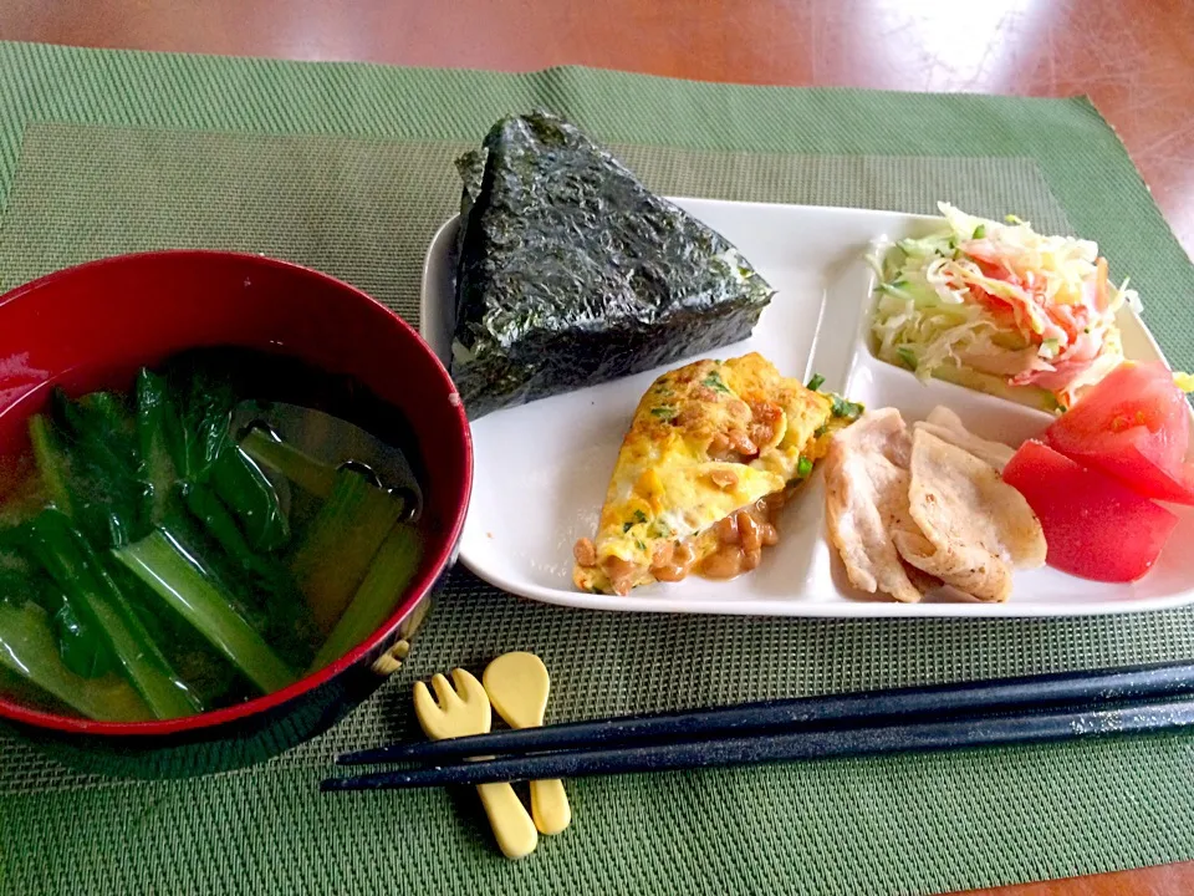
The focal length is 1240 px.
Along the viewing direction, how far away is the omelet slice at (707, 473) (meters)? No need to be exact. Approx. 0.35 meters
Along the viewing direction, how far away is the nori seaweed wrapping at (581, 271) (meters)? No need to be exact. Approx. 0.35 meters
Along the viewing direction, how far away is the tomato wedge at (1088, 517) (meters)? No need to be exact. Approx. 0.35 meters
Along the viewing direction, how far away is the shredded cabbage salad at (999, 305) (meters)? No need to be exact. Approx. 0.39 meters
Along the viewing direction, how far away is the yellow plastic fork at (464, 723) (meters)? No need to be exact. Approx. 0.30 meters
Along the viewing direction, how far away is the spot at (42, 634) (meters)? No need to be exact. Approx. 0.26 meters
